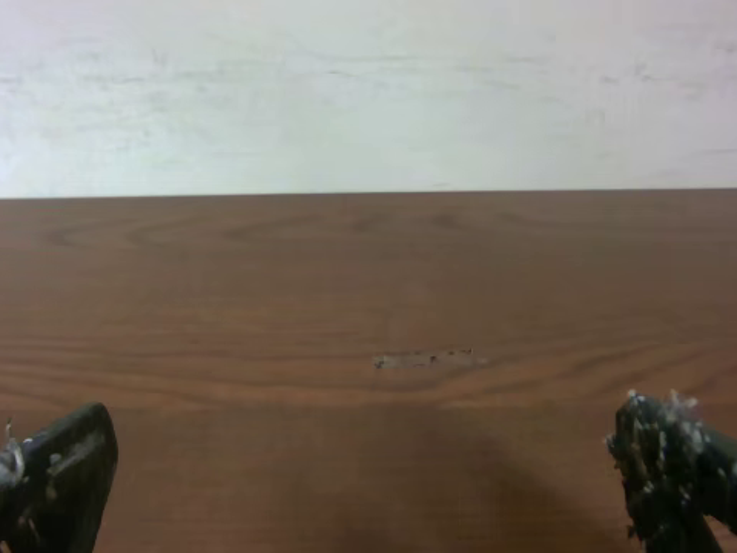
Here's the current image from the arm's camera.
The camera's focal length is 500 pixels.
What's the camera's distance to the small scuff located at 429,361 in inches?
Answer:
13.9
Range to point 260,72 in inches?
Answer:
20.6
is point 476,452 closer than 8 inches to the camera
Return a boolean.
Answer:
False
